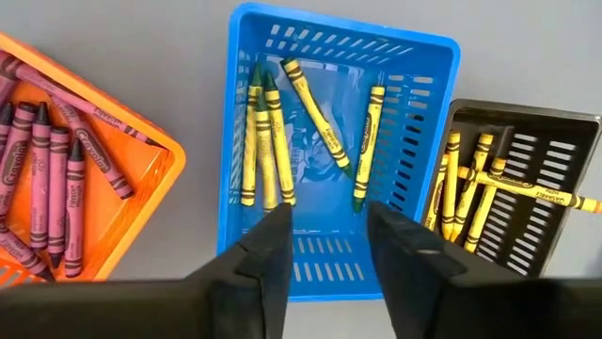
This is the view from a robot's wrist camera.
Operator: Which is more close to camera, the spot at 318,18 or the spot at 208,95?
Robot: the spot at 318,18
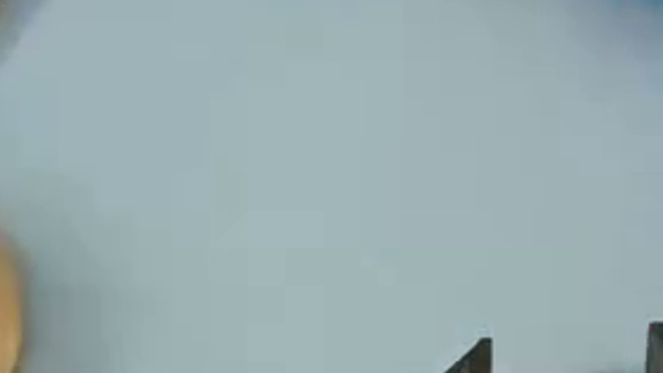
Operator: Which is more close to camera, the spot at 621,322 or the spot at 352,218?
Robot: the spot at 621,322
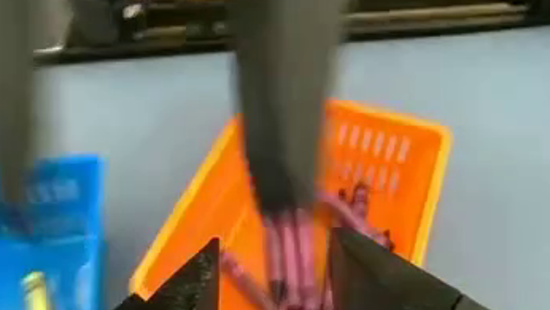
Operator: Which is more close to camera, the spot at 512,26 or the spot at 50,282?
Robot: the spot at 50,282
